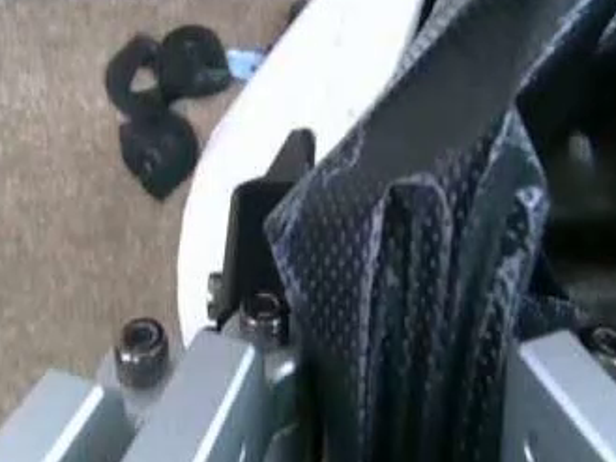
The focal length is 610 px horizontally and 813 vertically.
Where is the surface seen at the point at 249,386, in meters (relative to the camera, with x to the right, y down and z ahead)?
(-0.008, 0.015, 0.081)

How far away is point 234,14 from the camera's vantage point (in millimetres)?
572

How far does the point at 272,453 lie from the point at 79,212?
0.422 m

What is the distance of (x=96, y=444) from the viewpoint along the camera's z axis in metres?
0.078

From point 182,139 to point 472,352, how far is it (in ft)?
1.495

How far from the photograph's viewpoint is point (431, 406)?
3.53 inches

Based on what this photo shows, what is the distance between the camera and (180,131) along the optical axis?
20.50 inches

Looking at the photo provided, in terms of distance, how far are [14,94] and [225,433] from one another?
48.5cm

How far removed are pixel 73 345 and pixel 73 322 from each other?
13 mm

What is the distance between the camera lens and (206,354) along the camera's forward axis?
8.2cm

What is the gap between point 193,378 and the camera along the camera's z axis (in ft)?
0.258

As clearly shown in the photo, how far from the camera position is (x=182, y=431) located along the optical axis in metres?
0.071

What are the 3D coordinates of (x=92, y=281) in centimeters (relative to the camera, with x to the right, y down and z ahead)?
(-16.5, 2.9, 46.3)

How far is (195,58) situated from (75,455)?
49.6 cm

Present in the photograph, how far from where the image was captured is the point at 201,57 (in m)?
0.546

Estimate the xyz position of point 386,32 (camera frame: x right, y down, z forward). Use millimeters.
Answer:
(14, -27, 108)

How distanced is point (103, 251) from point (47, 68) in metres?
0.135

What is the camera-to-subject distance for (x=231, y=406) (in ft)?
0.247
